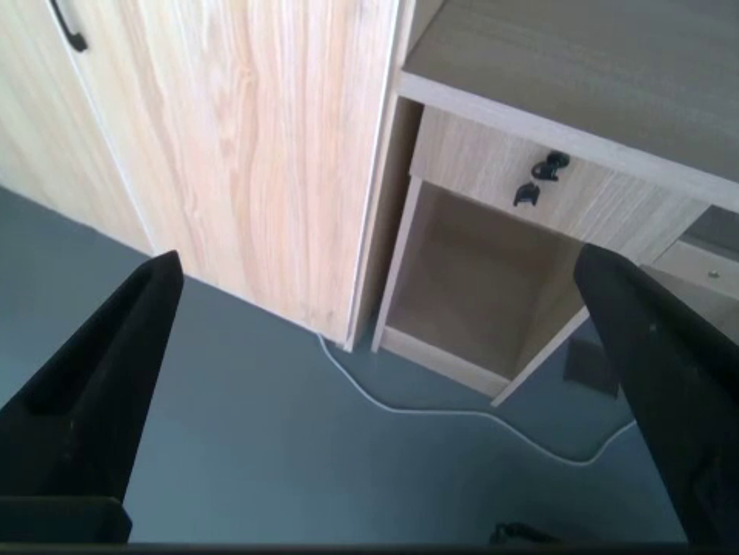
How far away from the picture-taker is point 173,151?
0.727 m

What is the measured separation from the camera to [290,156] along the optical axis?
63.8cm

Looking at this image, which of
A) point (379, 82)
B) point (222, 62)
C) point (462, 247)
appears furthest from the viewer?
point (462, 247)

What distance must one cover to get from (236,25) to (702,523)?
554mm

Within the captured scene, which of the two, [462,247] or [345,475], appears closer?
[345,475]

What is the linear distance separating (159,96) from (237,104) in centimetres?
12.8

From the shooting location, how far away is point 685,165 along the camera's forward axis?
0.473m

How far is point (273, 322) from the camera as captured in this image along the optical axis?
1.148 meters

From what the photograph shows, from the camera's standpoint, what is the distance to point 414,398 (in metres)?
1.087

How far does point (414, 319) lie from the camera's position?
1027mm

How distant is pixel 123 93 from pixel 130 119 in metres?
0.047

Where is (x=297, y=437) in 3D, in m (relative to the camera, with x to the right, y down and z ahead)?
(-0.147, 0.330, 1.018)

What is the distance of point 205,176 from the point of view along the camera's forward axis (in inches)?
29.36

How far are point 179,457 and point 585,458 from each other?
835 mm

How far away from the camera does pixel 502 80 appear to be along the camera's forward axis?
1.675 feet

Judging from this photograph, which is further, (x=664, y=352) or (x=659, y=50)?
(x=659, y=50)

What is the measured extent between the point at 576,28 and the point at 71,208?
1067 millimetres

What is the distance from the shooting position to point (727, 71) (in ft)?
1.818

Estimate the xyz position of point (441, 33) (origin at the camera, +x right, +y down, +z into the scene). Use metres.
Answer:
(0.076, -0.258, 0.542)

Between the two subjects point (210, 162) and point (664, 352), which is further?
point (210, 162)

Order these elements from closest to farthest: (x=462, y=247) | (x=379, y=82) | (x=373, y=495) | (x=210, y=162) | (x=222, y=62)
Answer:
(x=379, y=82)
(x=222, y=62)
(x=210, y=162)
(x=373, y=495)
(x=462, y=247)

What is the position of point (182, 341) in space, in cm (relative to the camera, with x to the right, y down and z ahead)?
(-42.5, 14.8, 111.2)

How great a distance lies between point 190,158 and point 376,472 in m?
0.690
